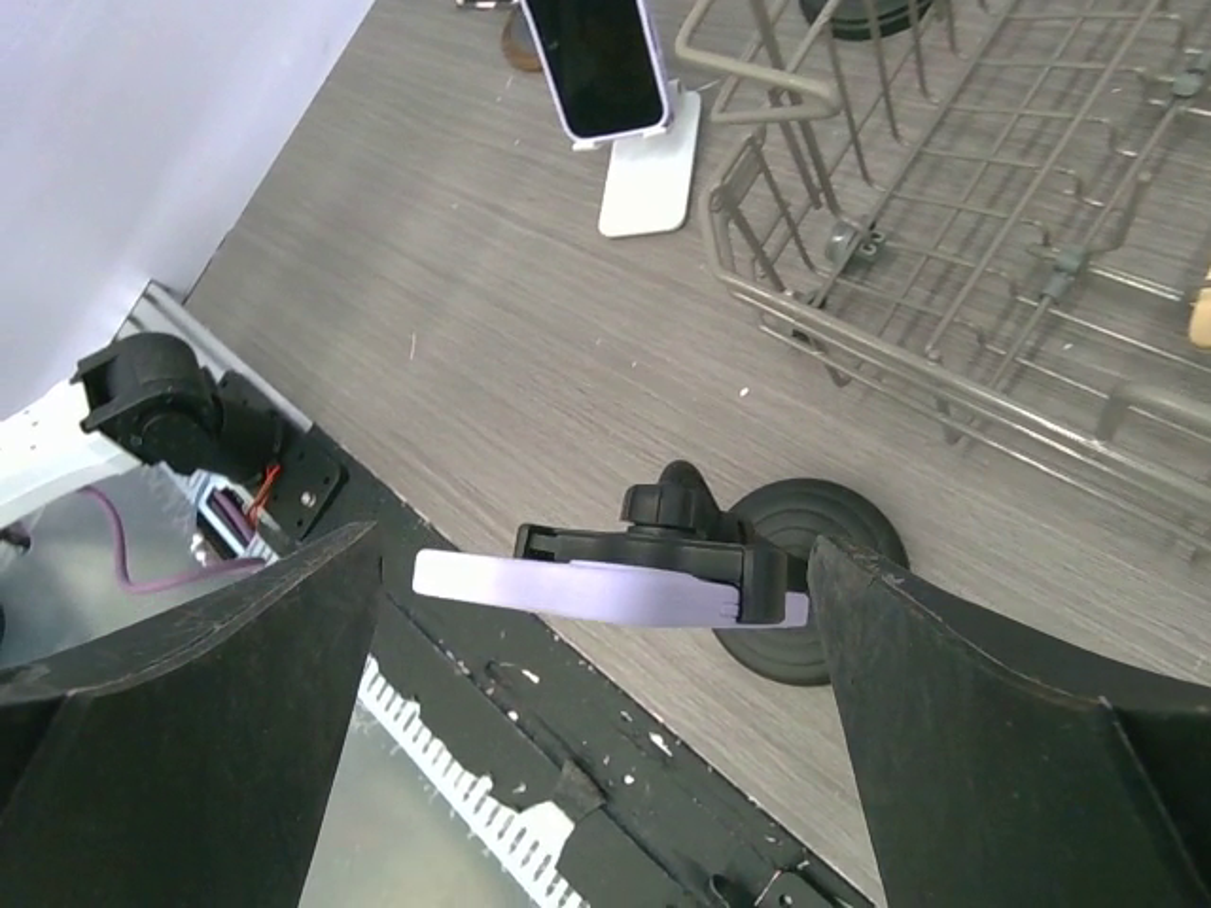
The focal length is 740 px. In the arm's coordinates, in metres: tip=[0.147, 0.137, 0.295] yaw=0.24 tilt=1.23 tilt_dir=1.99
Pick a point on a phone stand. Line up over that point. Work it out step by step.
Phone stand: at (646, 199)
Going straight down, the gripper lands at: (676, 573)
Offset right in the picture ≈ -0.106 m
Offset up in the picture ≈ 0.301 m
Picture right, in the arm's axes = (cos(yaw), sin(yaw)) = (cos(0.24), sin(0.24)) = (0.971, 0.238)
Picture up, in the arm's axes = (-sin(yaw), cos(yaw)) = (-0.238, 0.971)
Move = offset right · picture right + offset up · picture up = -0.106 · (0.971, 0.238) + 0.301 · (-0.238, 0.971) = (-0.175, 0.267) m
New position = tip + move = (0.147, 0.137) + (-0.175, 0.267) = (-0.028, 0.404) m
Length of the move = √((-0.175)² + 0.267²) = 0.319 m
Lined up before moving (within 0.02 m)? 0.319 ≥ 0.02, so no
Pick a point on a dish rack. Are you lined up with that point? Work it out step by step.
Dish rack: at (960, 203)
Going straight down, the gripper lands at: (676, 573)
Offset right in the picture ≈ 0.088 m
Offset up in the picture ≈ 0.239 m
Picture right, in the arm's axes = (cos(yaw), sin(yaw)) = (cos(0.24), sin(0.24)) = (0.971, 0.238)
Picture up, in the arm's axes = (-sin(yaw), cos(yaw)) = (-0.238, 0.971)
Move = offset right · picture right + offset up · picture up = 0.088 · (0.971, 0.238) + 0.239 · (-0.238, 0.971) = (0.029, 0.253) m
New position = tip + move = (0.147, 0.137) + (0.029, 0.253) = (0.176, 0.390) m
Length of the move = √(0.029² + 0.253²) = 0.255 m
Lined up (within 0.02 m)? 0.255 ≥ 0.02, so no
